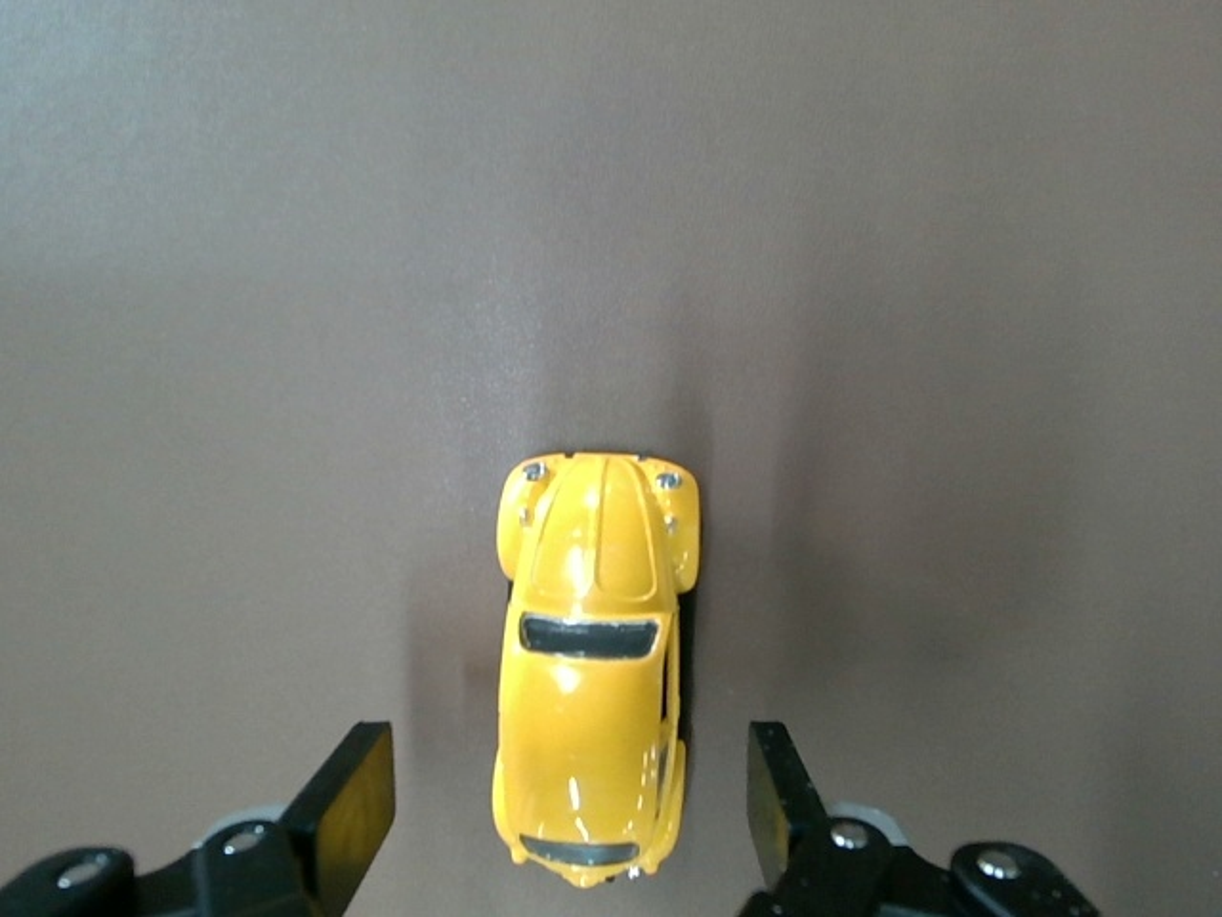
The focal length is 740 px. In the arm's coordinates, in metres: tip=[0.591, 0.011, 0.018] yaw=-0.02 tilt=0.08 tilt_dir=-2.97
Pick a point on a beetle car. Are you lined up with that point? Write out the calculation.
Beetle car: pixel (596, 526)
Spot straight below the gripper: (570, 746)
Error right in the picture ≈ 0.007 m
Error up in the picture ≈ 0.049 m
Picture right, in the arm's axes = (cos(yaw), sin(yaw)) = (cos(-0.02), sin(-0.02)) = (1.000, -0.020)
Picture up, in the arm's axes = (-sin(yaw), cos(yaw)) = (0.020, 1.000)
Move = error right × picture right + error up × picture up = 0.007 × (1.000, -0.020) + 0.049 × (0.020, 1.000) = (0.008, 0.049) m
New position = tip + move = (0.591, 0.011) + (0.008, 0.049) = (0.599, 0.060) m
Length of the move = √(0.008² + 0.049²) = 0.050 m
Lined up (within 0.02 m)? 0.050 ≥ 0.02, so no
